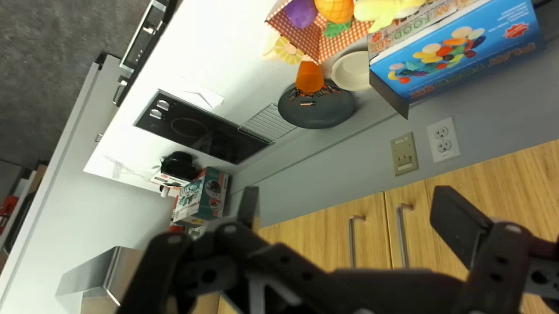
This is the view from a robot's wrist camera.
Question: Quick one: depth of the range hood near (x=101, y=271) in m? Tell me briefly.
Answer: The depth of the range hood near (x=101, y=271) is 0.68 metres.

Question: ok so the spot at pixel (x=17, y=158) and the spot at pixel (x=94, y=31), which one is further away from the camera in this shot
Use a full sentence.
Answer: Between the spot at pixel (x=17, y=158) and the spot at pixel (x=94, y=31), the one lying at greater depth is the spot at pixel (x=17, y=158).

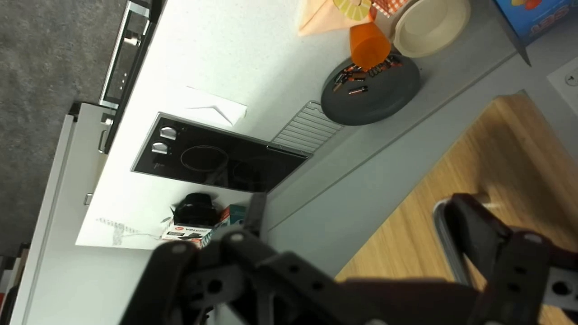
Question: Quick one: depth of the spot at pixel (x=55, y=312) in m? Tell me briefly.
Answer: The depth of the spot at pixel (x=55, y=312) is 1.33 metres.

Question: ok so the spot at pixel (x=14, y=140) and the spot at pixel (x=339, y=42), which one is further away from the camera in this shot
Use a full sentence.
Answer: Between the spot at pixel (x=14, y=140) and the spot at pixel (x=339, y=42), the one lying at greater depth is the spot at pixel (x=14, y=140).

